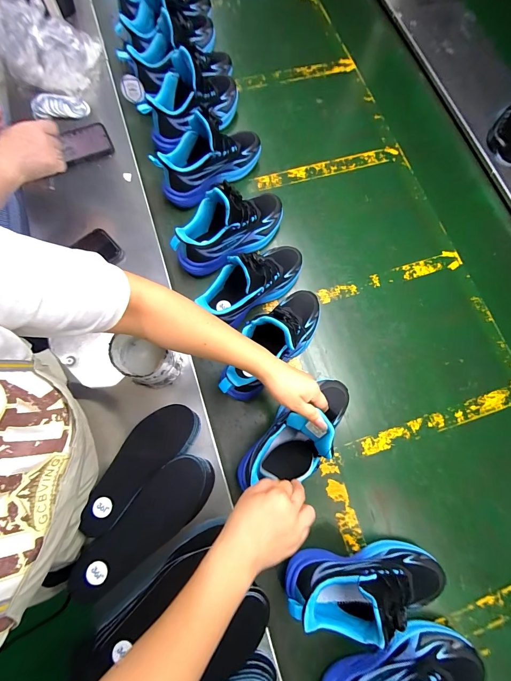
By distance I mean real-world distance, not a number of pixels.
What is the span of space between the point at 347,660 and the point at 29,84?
1.240 m

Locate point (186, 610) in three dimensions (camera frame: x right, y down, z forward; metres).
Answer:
(-0.058, 0.229, 0.252)

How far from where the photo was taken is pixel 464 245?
2.244 ft

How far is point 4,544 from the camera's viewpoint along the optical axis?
20.8 centimetres

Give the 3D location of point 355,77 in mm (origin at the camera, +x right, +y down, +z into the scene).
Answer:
(261, -683, 772)

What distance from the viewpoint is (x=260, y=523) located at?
11.75 inches

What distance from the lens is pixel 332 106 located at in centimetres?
74.9

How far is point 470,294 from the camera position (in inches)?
24.63

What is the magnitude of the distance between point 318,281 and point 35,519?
1.826ft

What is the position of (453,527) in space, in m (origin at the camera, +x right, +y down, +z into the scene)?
(0.343, 0.324, 0.514)

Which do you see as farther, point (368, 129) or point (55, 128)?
point (368, 129)

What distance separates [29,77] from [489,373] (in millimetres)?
1143

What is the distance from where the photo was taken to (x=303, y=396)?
0.397 metres

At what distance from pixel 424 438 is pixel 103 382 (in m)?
0.587

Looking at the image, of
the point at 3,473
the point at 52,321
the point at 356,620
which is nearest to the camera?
the point at 3,473

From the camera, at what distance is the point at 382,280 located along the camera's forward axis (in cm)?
62.3

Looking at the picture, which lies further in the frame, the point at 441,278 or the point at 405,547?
the point at 441,278

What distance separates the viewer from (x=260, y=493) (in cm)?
32.3

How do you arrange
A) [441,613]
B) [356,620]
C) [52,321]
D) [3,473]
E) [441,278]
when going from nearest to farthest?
[3,473]
[52,321]
[356,620]
[441,613]
[441,278]

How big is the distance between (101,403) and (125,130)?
1.940 ft

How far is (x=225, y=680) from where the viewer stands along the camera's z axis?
0.409 meters

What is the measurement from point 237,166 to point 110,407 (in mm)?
561

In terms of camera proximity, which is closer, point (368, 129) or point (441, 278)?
point (441, 278)
